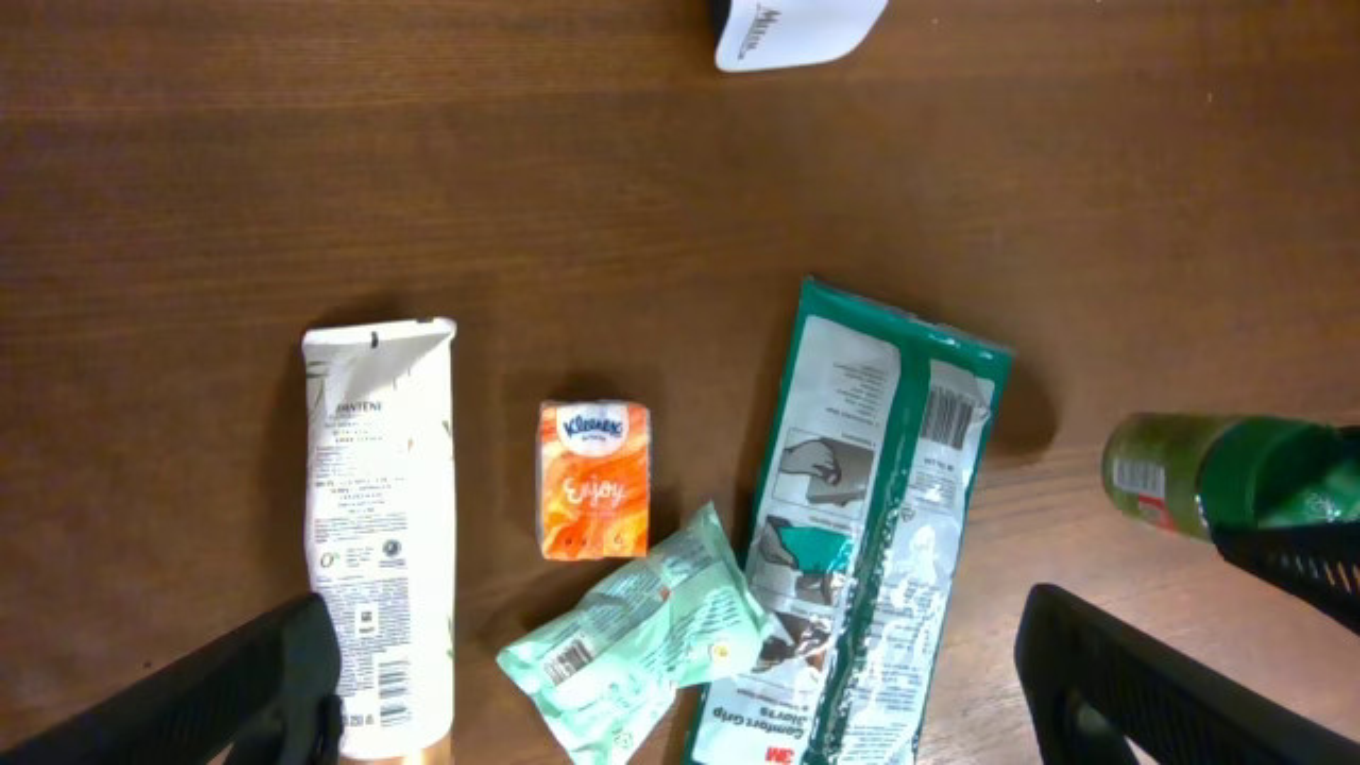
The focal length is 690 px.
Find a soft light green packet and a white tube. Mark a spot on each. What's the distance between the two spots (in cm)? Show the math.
Soft light green packet: at (668, 625), depth ≈ 33.2 cm
White tube: at (379, 364), depth ≈ 31.1 cm
Offset in the image plane ≈ 18.1 cm
Depth offset = 33.2 − 31.1 = 2.1 cm
Straight-line distance = √(offset in the image plane² + depth offset²) = √(18.1² + 2.1²) = 18.2 cm
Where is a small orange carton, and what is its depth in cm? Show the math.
Location: (591, 434)
Opposite edges: (593, 402), (593, 557)
Apparent size = 557 − 402 = 155 px
True size ≈ 7.5 cm
Depth = focal length × true size / apparent size = 690 × 7.5 / 155 = 33.4 cm
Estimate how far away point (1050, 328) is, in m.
0.44
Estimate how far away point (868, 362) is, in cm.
38.3
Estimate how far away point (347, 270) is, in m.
0.33
